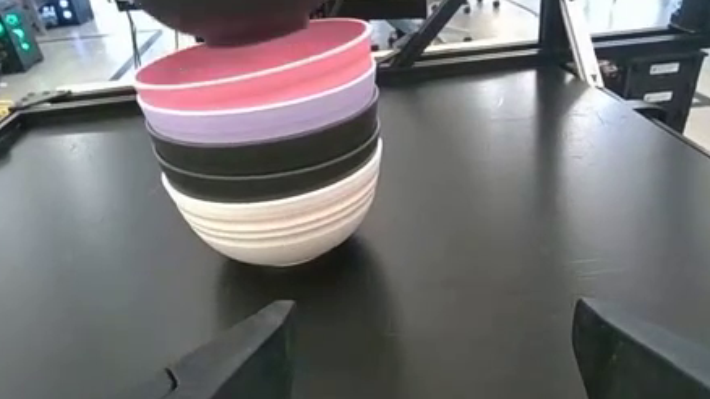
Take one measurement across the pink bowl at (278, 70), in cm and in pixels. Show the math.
Physical size: about 12.6 cm
Opposite edges: (140, 95), (369, 46)
Size in the image = sqrt((369 - 140)^2 + (95 - 46)^2) = 234 px
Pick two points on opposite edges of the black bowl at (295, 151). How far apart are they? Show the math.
Physical size: about 12.7 cm
Opposite edges: (162, 158), (378, 126)
Size in the image = sqrt((378 - 162)^2 + (158 - 126)^2) = 218 px
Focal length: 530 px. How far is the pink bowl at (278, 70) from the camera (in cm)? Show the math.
Depth = focal length * physical size / size in the image = 530 * 12.6 / 234 = 28.5 cm
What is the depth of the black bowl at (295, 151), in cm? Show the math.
Depth = focal length * physical size / size in the image = 530 * 12.7 / 218 = 30.9 cm
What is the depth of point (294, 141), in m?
0.28
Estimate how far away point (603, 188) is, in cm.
43.4
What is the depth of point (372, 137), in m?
0.33
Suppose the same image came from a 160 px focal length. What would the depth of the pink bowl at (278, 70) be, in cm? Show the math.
Depth = focal length * physical size / size in the image = 160 * 12.6 / 234 = 8.6 cm
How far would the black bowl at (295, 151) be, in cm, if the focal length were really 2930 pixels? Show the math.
Depth = focal length * physical size / size in the image = 2930 * 12.7 / 218 = 170.7 cm
